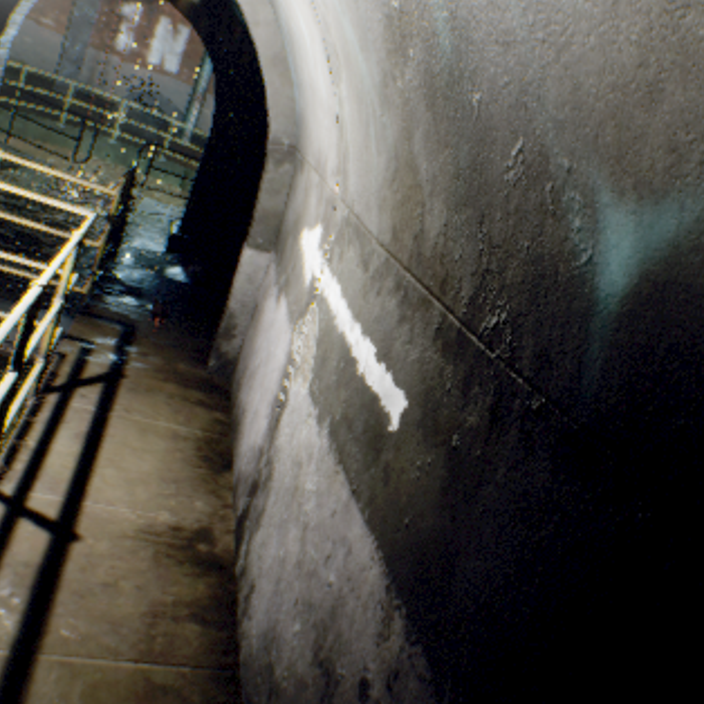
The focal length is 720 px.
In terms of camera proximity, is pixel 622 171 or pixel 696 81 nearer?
pixel 696 81

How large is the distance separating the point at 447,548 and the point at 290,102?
16.8 ft

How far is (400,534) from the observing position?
240cm

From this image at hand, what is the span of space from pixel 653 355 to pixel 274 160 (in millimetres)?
5539

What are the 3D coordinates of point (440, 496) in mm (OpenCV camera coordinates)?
(285, 442, 2177)

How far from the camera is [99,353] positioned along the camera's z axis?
6.71 m

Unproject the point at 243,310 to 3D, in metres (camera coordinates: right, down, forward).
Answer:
(-0.93, -0.38, 6.95)

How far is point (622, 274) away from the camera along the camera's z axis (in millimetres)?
1392

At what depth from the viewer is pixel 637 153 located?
1267 millimetres

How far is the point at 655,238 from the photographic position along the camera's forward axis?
1.30 m

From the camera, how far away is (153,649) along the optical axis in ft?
12.1

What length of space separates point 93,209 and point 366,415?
1392 centimetres

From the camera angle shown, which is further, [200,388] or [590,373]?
[200,388]

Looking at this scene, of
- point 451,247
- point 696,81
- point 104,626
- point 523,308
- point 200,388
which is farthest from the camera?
point 200,388

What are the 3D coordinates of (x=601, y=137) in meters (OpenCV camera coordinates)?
(0.50, -0.42, 1.35)

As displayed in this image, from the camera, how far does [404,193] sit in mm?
2688

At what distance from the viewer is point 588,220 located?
4.81 feet

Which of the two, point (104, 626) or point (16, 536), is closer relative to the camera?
point (104, 626)

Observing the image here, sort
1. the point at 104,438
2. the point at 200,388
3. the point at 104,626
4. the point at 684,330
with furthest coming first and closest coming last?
the point at 200,388
the point at 104,438
the point at 104,626
the point at 684,330

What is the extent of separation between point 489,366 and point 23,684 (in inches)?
101

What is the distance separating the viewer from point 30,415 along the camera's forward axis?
5.37 m

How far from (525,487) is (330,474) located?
152 cm

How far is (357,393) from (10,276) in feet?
28.6
